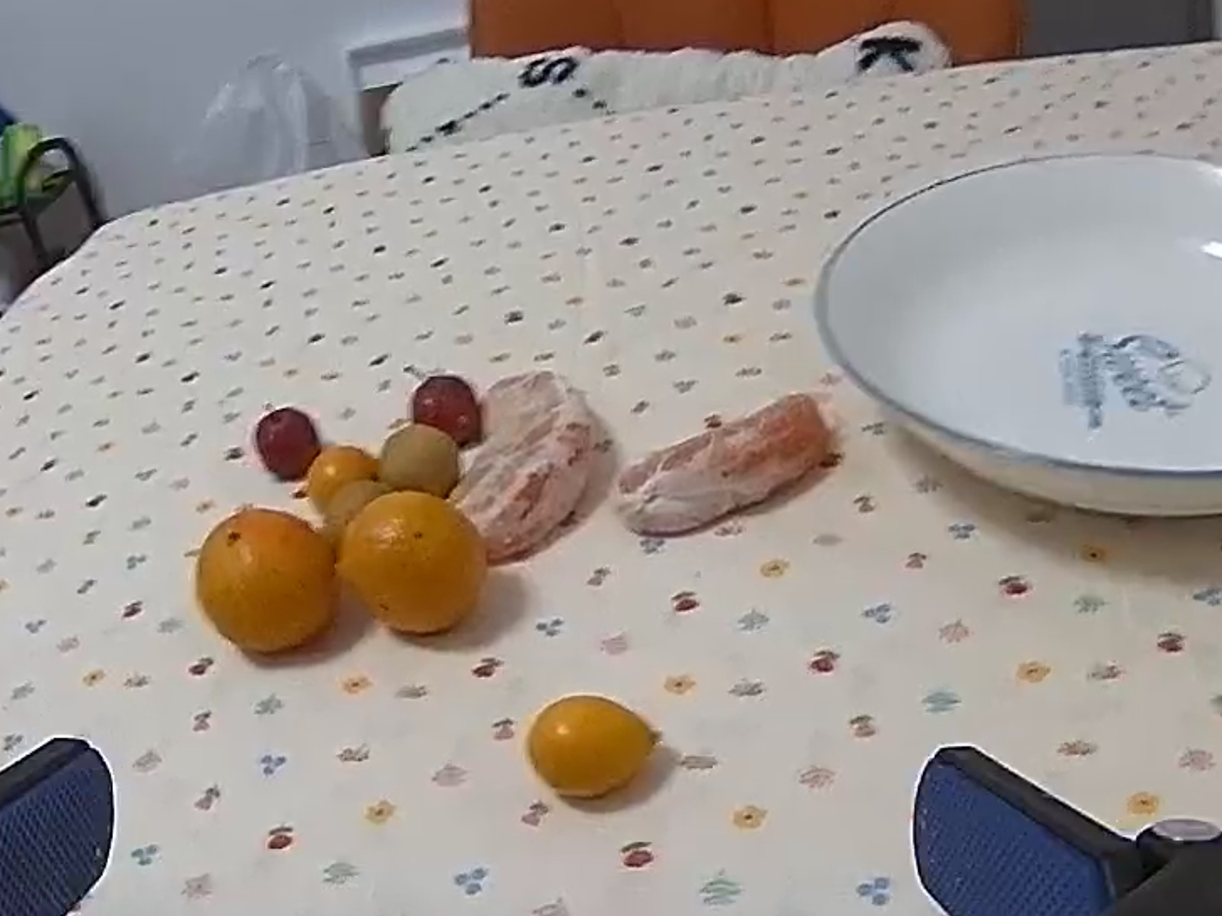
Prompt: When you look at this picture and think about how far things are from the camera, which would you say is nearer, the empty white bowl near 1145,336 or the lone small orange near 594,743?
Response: the lone small orange

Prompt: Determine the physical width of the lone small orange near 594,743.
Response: 2.7 cm

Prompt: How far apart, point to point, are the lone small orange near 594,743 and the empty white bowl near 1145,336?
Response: 23.9 cm

